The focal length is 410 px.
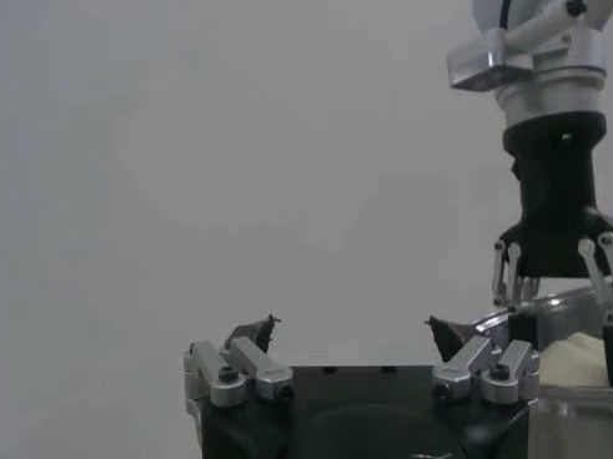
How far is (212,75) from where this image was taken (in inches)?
23.33

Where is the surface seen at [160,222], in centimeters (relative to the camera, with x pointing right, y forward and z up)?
(-20.8, 59.9, 1.0)

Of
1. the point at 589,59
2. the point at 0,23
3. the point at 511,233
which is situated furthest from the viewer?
the point at 0,23

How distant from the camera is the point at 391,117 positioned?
0.60 meters

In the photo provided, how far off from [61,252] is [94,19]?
1.076ft

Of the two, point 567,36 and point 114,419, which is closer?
point 567,36

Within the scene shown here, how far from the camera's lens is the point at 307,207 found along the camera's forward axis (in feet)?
1.98

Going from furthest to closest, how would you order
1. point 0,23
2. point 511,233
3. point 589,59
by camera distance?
point 0,23
point 511,233
point 589,59

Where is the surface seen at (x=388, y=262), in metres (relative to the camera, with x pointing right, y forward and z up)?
(0.124, 0.608, -0.049)

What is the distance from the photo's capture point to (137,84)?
1.936 feet

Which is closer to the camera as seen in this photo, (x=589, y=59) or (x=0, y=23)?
(x=589, y=59)

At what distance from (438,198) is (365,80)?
0.680 feet

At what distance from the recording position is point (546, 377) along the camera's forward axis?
0.35 meters

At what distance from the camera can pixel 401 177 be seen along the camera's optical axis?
0.61 metres

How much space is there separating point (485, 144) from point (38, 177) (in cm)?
65.1

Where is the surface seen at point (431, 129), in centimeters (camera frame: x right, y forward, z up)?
(18.9, 60.9, 15.1)

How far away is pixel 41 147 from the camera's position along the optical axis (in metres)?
0.59

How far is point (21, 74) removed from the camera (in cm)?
58.6

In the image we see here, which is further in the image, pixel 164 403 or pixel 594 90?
pixel 164 403

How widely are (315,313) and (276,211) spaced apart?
0.16m

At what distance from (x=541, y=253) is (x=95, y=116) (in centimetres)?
58.4

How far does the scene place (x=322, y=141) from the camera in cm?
60.2

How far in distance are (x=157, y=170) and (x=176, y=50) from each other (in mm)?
171
